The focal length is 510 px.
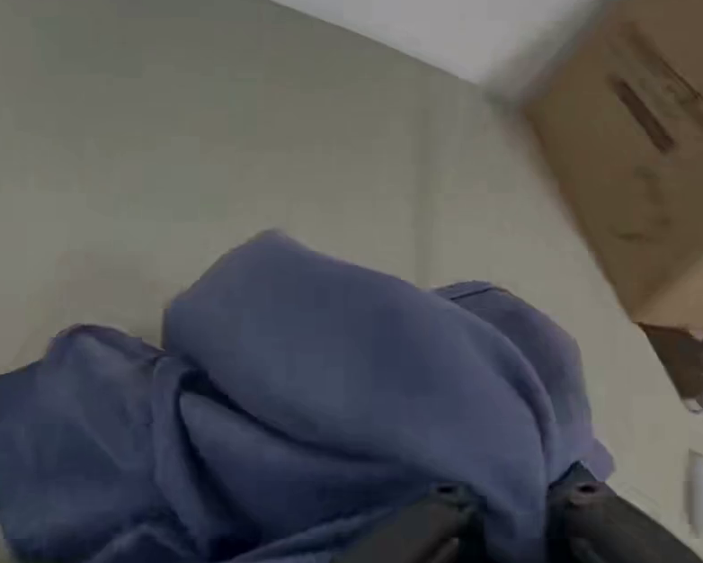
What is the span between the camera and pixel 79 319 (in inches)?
14.16

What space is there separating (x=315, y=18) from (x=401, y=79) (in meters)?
0.20

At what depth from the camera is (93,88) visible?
0.50 metres

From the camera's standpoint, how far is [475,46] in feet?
3.03

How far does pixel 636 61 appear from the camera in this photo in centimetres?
77.1

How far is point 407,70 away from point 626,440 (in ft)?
2.44

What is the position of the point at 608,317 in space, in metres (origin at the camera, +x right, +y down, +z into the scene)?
(0.383, 0.058, 0.703)

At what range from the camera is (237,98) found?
0.61m

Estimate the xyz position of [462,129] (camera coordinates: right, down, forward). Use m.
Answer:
(0.189, -0.272, 0.867)

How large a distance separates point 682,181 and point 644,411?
1.180 feet

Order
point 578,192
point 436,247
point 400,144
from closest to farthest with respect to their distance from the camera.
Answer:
point 436,247
point 400,144
point 578,192

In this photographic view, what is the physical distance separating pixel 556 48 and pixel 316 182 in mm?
684

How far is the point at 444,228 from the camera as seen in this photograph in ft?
2.12

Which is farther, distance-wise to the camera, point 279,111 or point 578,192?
point 578,192

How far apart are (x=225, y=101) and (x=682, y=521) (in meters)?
0.76

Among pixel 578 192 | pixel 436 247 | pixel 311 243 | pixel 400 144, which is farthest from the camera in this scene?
pixel 578 192

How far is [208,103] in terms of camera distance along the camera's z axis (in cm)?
57.9

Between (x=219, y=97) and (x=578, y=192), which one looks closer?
(x=219, y=97)

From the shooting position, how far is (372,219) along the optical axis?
58.7cm

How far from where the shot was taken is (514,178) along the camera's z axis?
0.85 m

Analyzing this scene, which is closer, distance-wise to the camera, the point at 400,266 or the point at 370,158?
the point at 400,266

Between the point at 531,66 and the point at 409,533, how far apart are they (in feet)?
3.53

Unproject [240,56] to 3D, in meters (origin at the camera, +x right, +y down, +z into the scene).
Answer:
(-0.170, -0.305, 0.674)
